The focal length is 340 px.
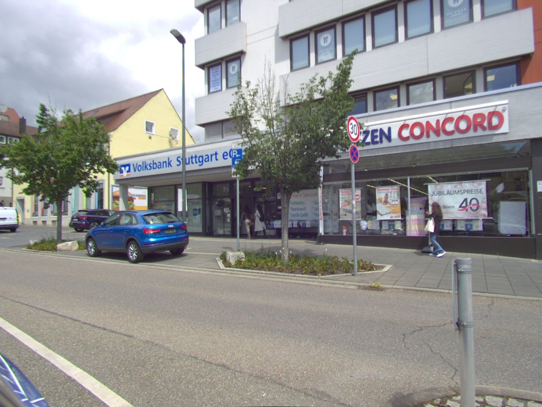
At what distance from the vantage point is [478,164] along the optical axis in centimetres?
1049

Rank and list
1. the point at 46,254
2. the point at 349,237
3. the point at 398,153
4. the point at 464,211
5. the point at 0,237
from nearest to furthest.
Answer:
the point at 464,211 → the point at 398,153 → the point at 349,237 → the point at 46,254 → the point at 0,237

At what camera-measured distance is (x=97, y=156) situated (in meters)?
15.3

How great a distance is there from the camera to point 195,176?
55.0ft

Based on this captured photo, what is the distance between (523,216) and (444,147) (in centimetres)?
316

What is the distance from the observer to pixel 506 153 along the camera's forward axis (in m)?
11.2

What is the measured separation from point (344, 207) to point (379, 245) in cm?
193

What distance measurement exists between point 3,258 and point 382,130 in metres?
14.2

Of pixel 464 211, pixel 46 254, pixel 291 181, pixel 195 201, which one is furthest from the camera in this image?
pixel 195 201

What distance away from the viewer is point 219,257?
1105 centimetres

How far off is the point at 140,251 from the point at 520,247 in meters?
11.4

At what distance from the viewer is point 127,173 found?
19467 mm

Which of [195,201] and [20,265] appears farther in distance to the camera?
[195,201]

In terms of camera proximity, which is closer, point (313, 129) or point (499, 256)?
point (313, 129)

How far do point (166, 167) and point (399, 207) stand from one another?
38.5 feet

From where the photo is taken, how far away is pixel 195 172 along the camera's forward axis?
661 inches

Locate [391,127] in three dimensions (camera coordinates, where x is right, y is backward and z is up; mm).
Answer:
(4206, -11676, 2583)

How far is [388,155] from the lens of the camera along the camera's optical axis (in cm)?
1181

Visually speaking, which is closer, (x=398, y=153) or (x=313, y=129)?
(x=313, y=129)

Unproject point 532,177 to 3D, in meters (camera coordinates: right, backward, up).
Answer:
(8.56, -10.89, 0.81)

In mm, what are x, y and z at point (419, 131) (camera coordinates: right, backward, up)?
(4983, -11183, 2353)

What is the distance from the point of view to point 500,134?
10001 mm

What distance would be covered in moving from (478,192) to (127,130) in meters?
27.9
